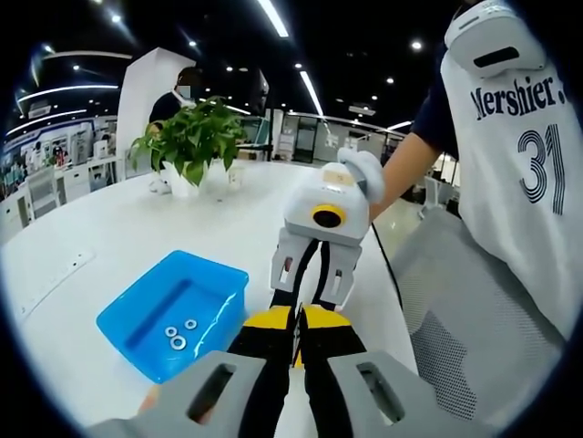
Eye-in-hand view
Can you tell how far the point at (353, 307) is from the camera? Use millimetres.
256 millimetres
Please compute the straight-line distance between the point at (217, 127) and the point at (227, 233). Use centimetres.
33.3 centimetres
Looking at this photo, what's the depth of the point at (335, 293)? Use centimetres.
17.4 centimetres
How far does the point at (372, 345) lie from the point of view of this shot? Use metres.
0.192 metres
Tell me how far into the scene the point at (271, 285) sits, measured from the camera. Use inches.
7.0 inches
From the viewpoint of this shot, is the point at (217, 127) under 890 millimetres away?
yes
